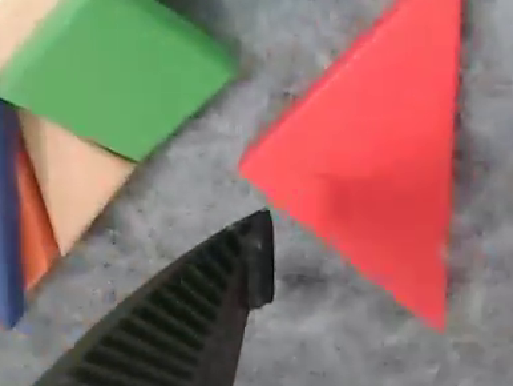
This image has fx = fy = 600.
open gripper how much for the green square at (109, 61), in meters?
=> 0.036 meters
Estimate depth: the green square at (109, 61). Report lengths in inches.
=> Around 4.9 inches.
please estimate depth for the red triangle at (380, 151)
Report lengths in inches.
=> 5.5 inches from the camera.
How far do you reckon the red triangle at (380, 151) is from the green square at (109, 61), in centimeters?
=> Looks like 6.2 centimeters.
